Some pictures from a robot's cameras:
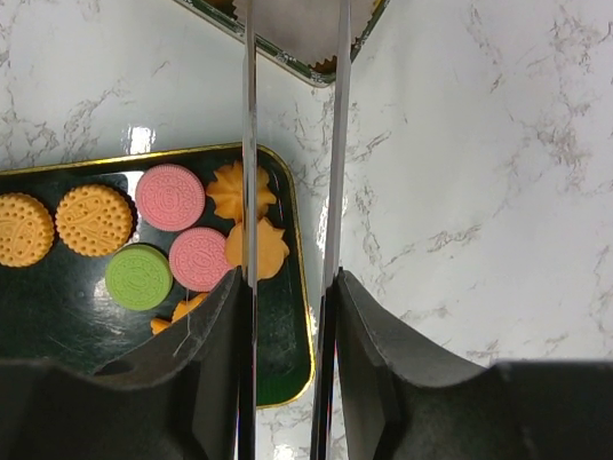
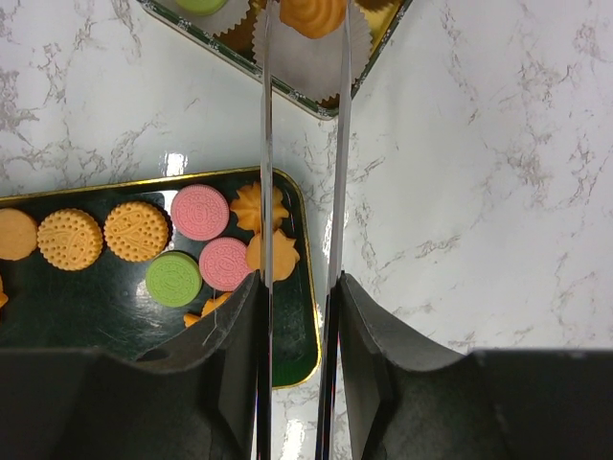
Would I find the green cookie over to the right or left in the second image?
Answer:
left
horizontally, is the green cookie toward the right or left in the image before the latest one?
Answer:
left
